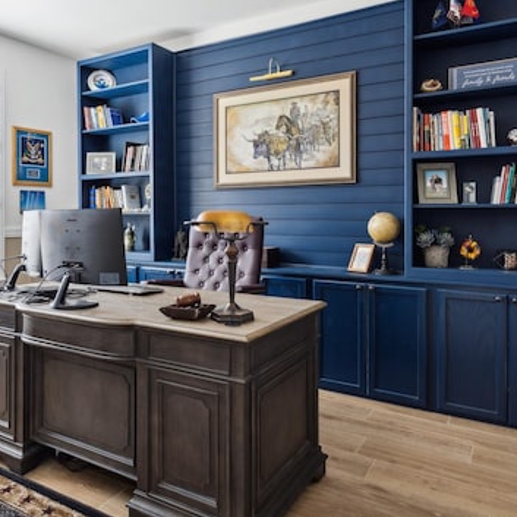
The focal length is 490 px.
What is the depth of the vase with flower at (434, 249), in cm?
310.0
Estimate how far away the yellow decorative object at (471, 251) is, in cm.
306.0
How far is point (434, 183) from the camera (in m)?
3.143
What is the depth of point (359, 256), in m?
3.316
